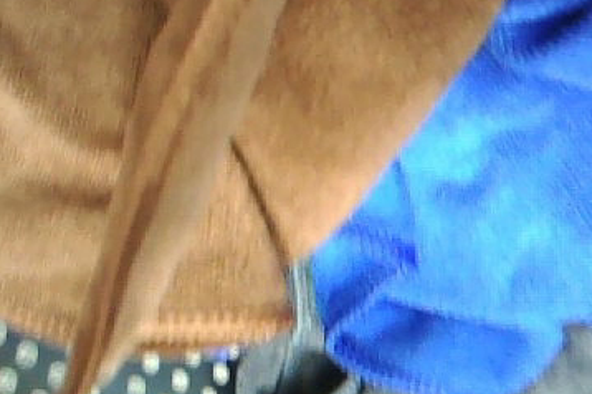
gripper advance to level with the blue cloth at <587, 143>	5.2 centimeters
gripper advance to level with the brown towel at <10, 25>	7.4 centimeters
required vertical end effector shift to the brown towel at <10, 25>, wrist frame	up by 3.2 centimeters
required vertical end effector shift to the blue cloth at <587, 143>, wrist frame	up by 1.3 centimeters
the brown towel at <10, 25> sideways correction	left by 5.9 centimeters
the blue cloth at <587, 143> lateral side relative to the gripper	right
